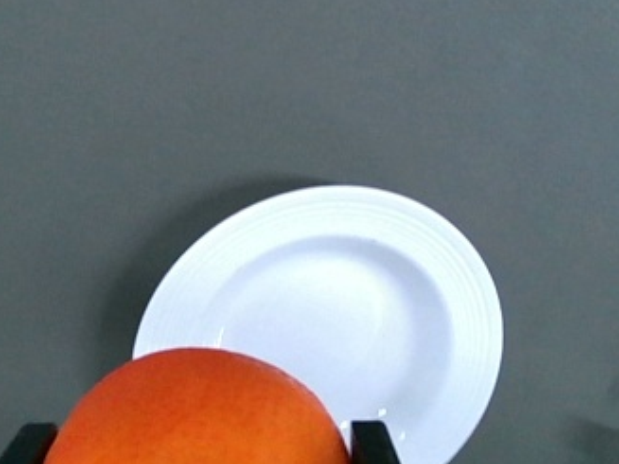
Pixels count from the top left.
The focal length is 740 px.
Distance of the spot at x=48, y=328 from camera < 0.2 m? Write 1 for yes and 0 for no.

0

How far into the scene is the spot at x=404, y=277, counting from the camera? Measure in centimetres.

44 cm.

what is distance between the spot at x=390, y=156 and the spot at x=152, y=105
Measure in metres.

0.14 m.

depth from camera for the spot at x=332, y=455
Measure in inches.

5 in.

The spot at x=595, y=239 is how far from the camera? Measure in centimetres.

49 cm.

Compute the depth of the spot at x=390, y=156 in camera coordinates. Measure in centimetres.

43 cm.

